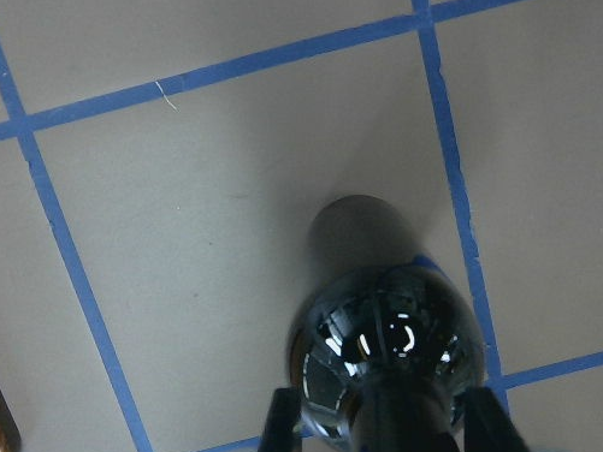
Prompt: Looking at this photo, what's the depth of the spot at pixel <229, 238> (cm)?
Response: 34.7 cm.

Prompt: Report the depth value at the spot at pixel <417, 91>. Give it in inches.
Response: Roughly 12.6 in.

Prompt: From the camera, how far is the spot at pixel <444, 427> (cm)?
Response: 14.3 cm.

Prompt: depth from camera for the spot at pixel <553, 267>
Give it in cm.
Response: Approximately 34.3 cm.

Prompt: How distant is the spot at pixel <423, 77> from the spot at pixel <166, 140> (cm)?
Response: Just about 15.5 cm.

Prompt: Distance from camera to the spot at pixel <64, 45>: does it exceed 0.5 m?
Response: Nope

